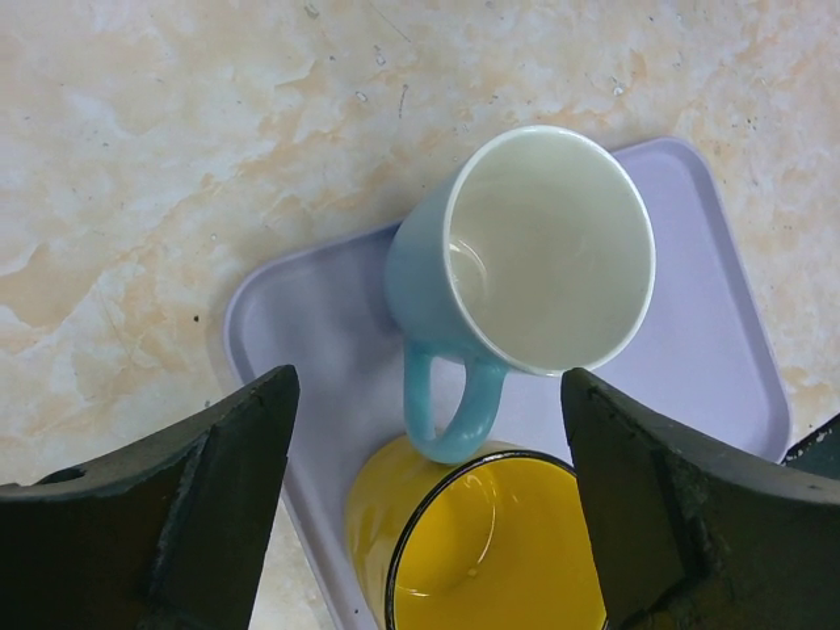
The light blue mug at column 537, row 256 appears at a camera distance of 22 cm.
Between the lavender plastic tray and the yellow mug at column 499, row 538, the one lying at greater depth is the lavender plastic tray.
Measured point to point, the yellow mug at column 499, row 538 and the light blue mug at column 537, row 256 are 13 cm apart.
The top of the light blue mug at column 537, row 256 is 11 cm above the floor.
